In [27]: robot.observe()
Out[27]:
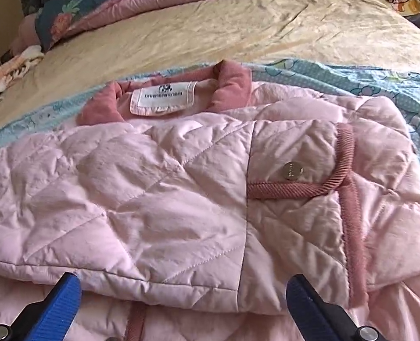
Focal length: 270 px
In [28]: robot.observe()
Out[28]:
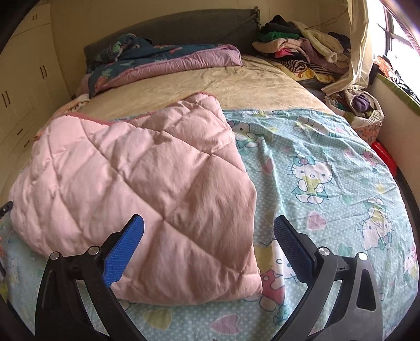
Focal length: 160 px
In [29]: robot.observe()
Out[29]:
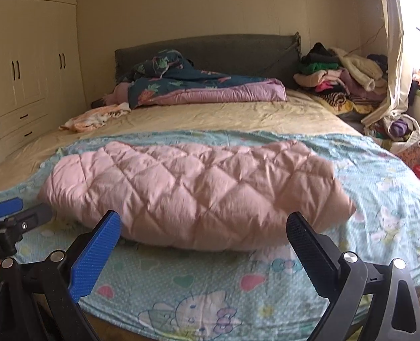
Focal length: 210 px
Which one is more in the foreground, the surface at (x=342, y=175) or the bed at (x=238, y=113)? the surface at (x=342, y=175)
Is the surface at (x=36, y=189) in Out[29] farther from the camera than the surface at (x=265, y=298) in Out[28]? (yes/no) yes
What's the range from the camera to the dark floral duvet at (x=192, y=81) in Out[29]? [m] about 1.563 meters
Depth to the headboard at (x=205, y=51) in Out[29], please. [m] about 1.943 meters
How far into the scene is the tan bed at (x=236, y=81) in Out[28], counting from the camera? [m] about 0.629 meters
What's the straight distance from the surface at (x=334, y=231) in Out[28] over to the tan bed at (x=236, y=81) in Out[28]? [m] about 0.676 meters
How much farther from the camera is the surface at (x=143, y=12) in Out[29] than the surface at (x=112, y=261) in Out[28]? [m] 1.846 meters
